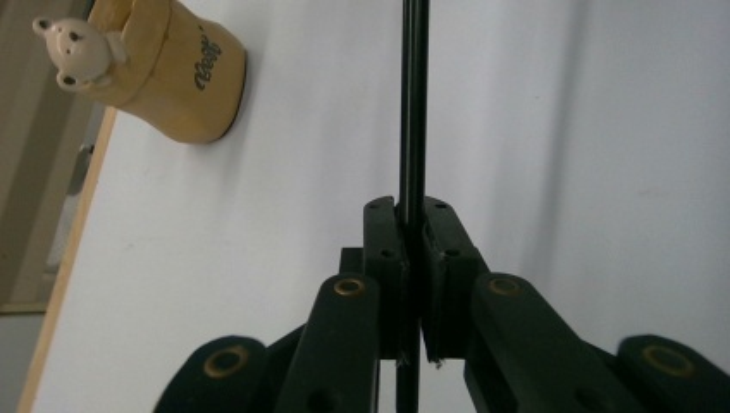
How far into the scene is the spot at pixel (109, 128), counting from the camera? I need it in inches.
About 17.2 in.
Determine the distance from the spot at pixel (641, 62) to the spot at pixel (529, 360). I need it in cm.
I get 13.2 cm.
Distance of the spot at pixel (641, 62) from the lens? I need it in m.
The spot at pixel (641, 62) sits about 0.130 m away.
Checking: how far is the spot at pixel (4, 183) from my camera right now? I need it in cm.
The depth is 110.4 cm.
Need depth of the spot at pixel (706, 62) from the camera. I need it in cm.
12.0 cm, roughly.
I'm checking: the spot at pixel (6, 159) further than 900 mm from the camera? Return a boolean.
True
